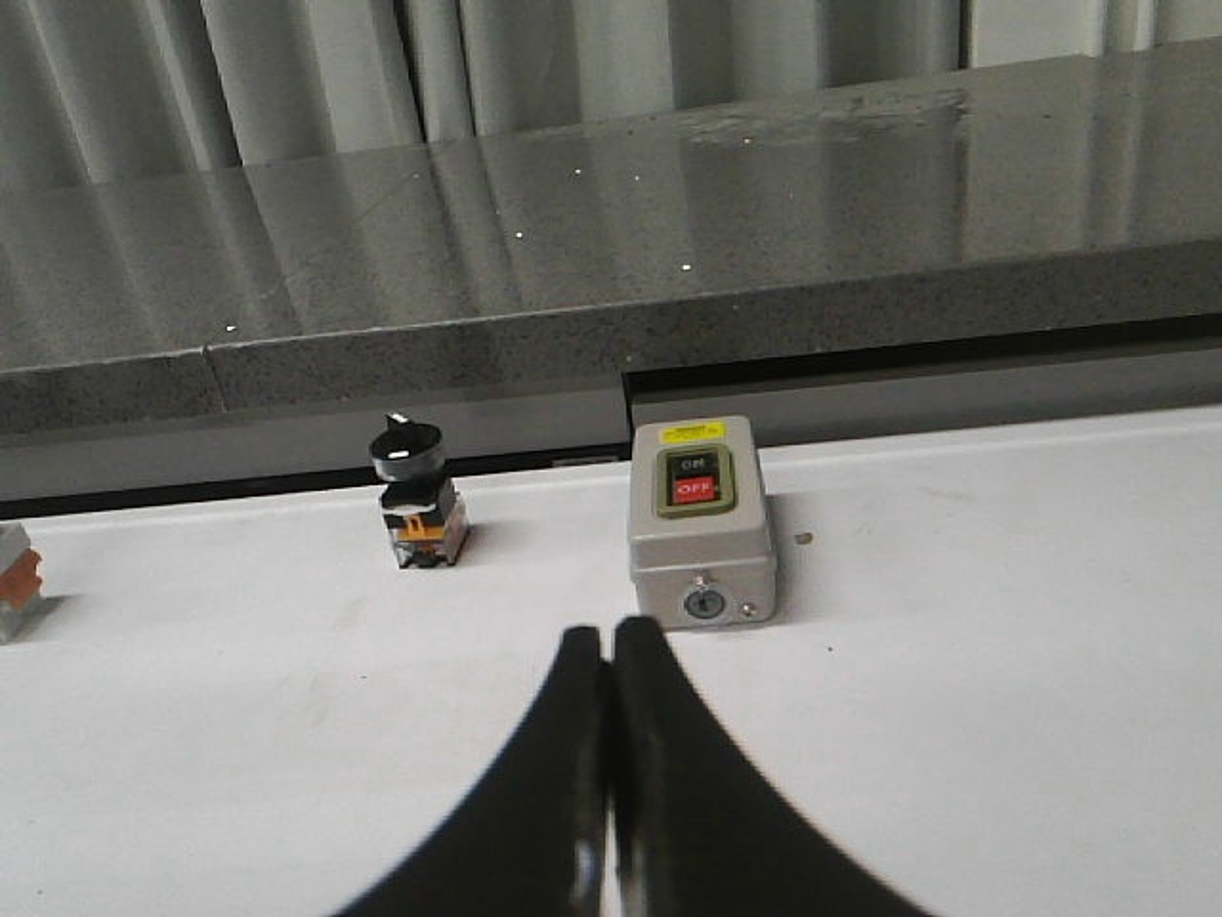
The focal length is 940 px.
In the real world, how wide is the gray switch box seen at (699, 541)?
55mm
